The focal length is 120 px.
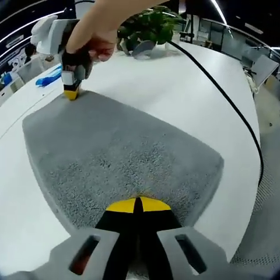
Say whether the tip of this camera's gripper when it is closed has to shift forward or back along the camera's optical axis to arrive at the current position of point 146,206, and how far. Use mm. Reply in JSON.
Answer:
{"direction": "back", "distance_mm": 37}

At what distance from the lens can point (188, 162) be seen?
12.6cm

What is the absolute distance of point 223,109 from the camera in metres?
0.222

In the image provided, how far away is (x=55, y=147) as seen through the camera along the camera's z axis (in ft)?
0.488

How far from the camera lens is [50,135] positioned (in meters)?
0.166

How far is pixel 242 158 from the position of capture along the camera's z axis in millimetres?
147

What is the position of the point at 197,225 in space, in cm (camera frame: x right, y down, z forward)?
(6.3, 9.2, 10.0)

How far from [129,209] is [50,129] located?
0.623ft

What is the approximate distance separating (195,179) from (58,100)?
31.5 cm

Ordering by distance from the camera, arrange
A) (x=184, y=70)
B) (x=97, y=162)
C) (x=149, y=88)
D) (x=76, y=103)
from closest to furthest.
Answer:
(x=97, y=162) → (x=76, y=103) → (x=149, y=88) → (x=184, y=70)

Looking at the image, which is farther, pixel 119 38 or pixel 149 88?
pixel 119 38

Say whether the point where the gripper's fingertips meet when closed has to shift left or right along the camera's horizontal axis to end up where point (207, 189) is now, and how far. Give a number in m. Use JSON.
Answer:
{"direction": "right", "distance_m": 0.072}

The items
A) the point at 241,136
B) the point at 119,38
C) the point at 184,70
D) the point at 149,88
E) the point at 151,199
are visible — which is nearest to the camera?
the point at 151,199

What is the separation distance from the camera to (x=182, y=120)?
0.651ft

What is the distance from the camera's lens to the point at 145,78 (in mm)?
307

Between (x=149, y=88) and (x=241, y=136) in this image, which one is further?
(x=149, y=88)

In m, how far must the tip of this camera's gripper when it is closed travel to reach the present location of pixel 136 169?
0.022

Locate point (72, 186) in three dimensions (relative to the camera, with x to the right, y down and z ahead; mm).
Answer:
(-74, 51, 114)

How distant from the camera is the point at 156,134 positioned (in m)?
0.150

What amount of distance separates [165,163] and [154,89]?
0.194 meters

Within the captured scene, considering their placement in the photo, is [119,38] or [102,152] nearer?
[102,152]

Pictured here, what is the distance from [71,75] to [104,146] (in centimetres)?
13.6

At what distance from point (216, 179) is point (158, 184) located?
0.233 feet

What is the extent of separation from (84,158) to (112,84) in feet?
0.737

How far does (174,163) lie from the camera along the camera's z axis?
126mm

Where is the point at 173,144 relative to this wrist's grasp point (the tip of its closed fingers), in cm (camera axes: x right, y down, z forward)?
(3.8, -4.7, 1.7)

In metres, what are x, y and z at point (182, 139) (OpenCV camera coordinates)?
(0.051, -0.001, 0.144)
